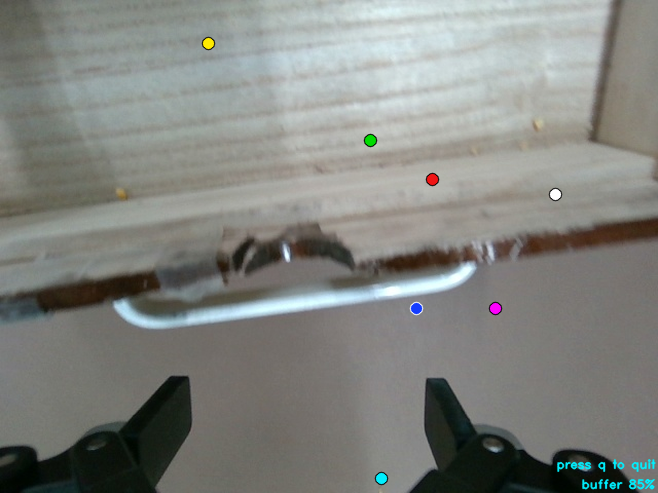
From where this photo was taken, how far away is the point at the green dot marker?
0.229 m
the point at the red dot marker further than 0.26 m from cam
no
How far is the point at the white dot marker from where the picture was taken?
0.166 m
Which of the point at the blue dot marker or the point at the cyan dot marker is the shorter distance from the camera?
the point at the blue dot marker
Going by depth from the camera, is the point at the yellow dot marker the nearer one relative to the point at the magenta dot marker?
yes
